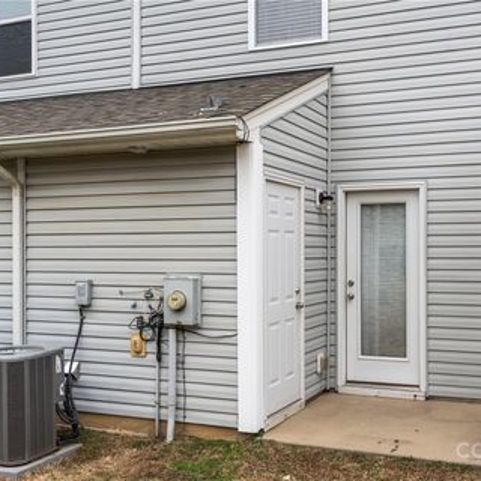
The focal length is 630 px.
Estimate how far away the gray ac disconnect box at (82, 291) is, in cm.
541.0
